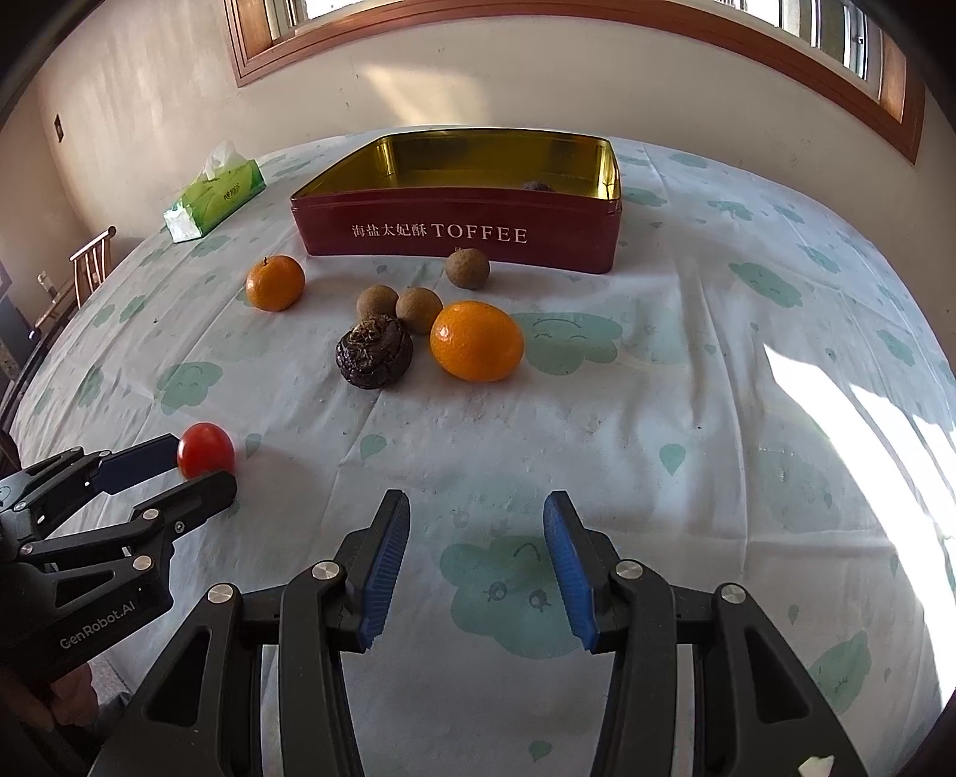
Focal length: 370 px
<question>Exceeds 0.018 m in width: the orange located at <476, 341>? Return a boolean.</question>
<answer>True</answer>
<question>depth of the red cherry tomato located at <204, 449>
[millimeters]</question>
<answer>130 mm.</answer>
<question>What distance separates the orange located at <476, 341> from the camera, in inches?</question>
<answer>5.8 in.</answer>
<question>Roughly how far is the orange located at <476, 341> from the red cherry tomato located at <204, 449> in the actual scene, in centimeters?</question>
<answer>13.0 cm.</answer>
